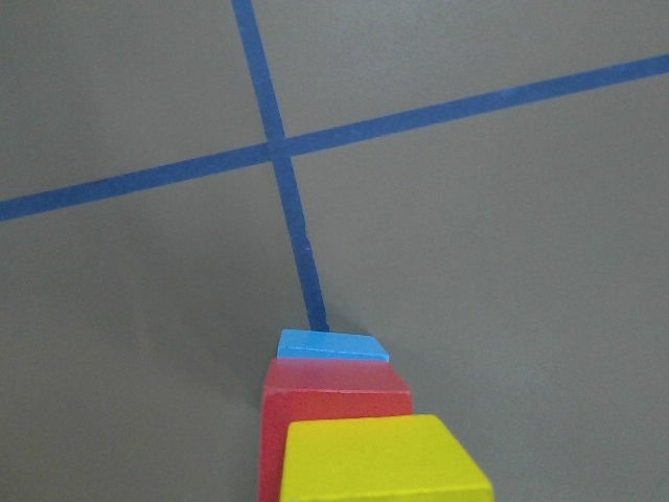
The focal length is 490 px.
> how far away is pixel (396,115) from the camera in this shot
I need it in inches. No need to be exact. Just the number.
10
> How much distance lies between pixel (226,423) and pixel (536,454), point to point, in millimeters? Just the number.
169
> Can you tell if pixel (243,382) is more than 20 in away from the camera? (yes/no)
no
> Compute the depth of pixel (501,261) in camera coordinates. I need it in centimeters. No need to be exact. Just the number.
26
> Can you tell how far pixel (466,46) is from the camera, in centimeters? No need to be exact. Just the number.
26
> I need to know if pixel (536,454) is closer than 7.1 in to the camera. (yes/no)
no
